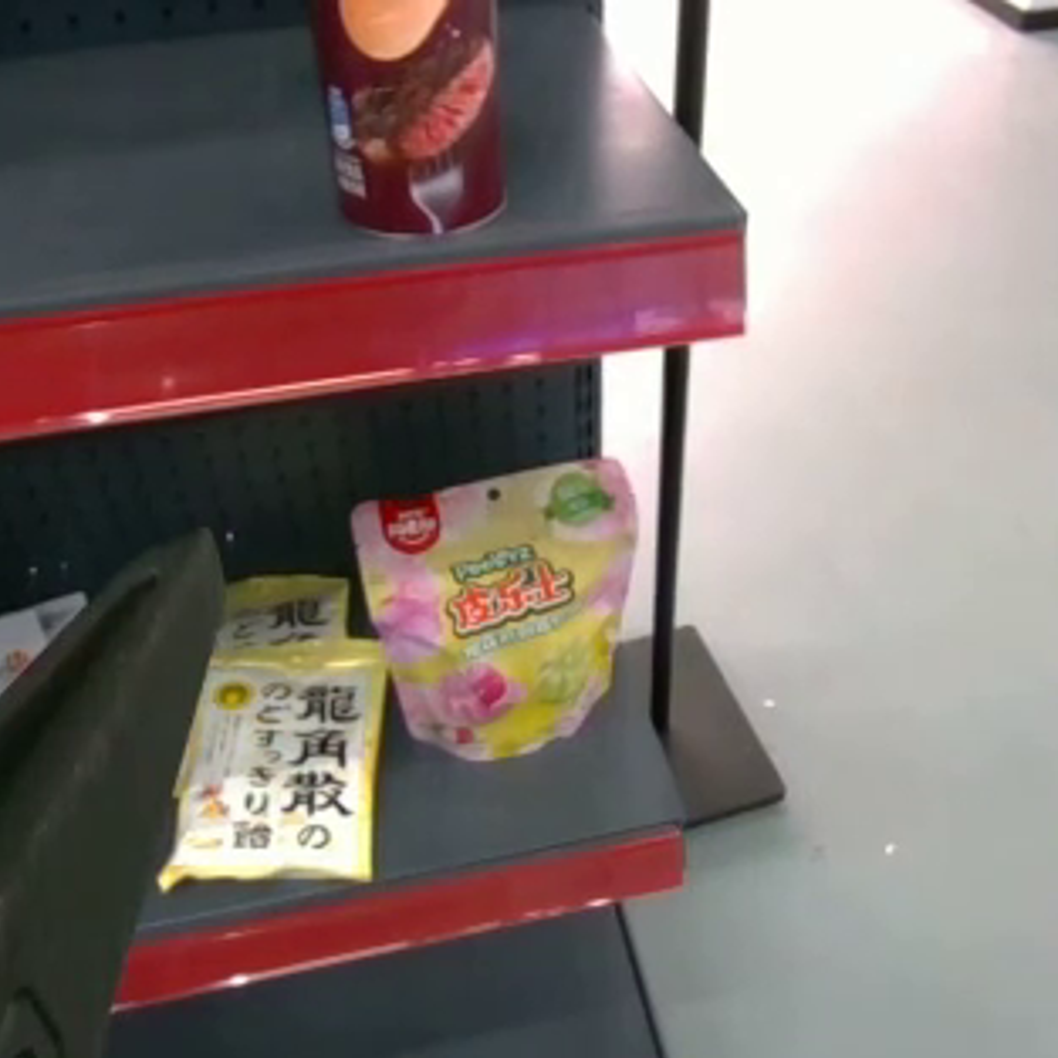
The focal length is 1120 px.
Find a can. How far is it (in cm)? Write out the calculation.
Pixel: (407, 49)
Endpoints: (330, 119), (499, 112)
Size in pixels = √((499 − 330)² + (119 − 112)²) = 169 px
Physical size ≈ 6.2 cm
Depth = focal length × physical size ÷ size in pixels = 1120 × 6.2 ÷ 169 = 41.1 cm
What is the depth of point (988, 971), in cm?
129.6
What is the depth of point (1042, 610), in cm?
172.3
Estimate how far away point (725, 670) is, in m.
1.621
